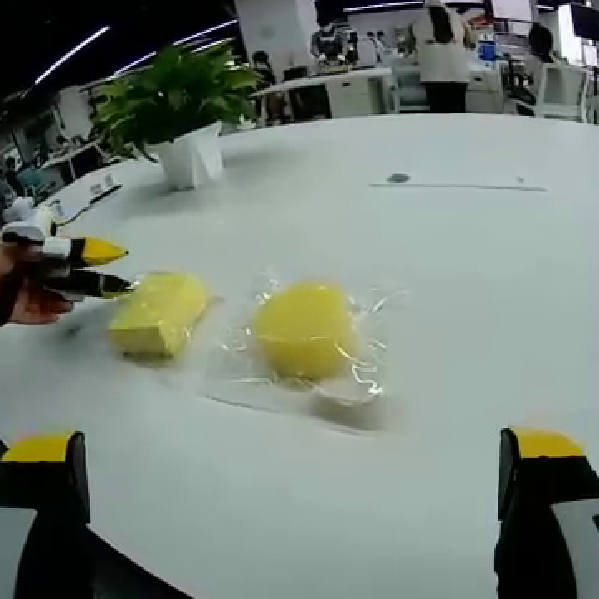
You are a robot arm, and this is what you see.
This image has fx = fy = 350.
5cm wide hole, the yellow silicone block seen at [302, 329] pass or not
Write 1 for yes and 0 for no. 0
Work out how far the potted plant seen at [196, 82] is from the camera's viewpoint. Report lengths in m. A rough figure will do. Approx. 0.62m
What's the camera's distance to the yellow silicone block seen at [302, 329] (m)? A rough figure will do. Approx. 0.26m
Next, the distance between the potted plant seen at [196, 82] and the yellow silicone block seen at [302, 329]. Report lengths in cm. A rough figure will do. Approx. 61cm
